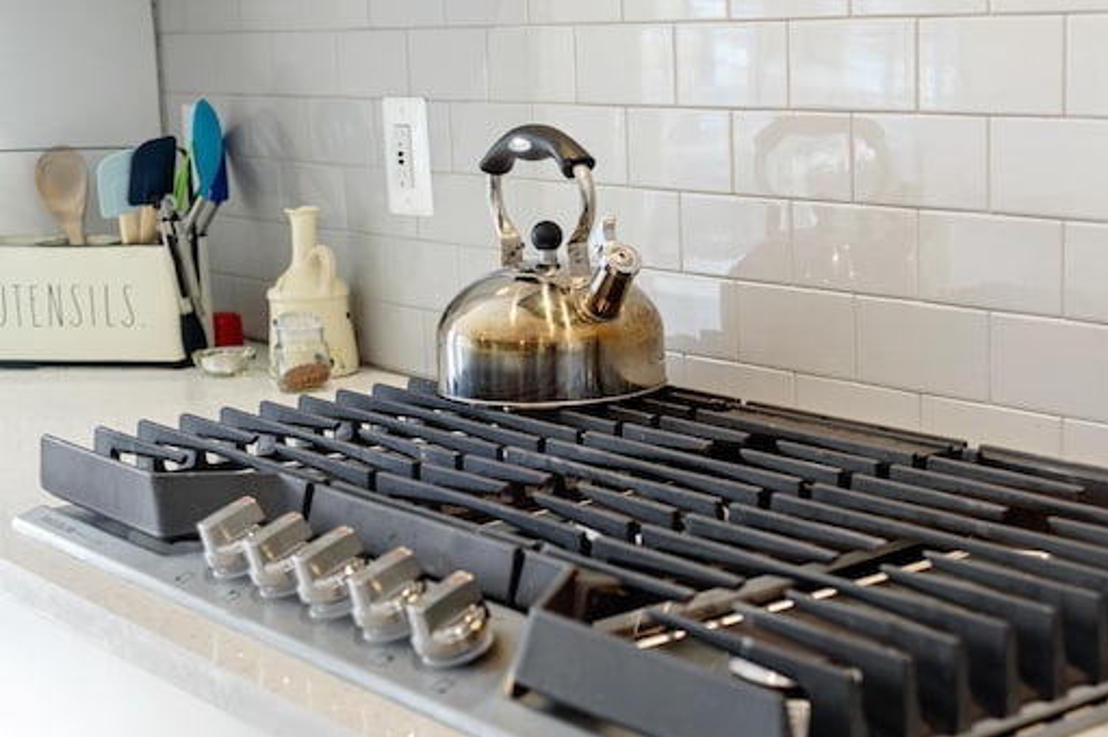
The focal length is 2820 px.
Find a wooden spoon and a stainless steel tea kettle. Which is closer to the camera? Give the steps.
Wooden spoon: pixel (63, 189), depth ≈ 285.5 cm
Stainless steel tea kettle: pixel (551, 304), depth ≈ 221.6 cm
Compare the depths: 221.6 < 285.5
Closer to the camera: stainless steel tea kettle
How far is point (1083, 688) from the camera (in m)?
1.730
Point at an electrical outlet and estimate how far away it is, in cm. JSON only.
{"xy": [408, 157], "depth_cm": 264.5}
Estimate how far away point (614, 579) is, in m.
1.809
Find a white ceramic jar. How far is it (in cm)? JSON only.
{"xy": [315, 291], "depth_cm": 268.8}
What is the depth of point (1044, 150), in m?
2.075
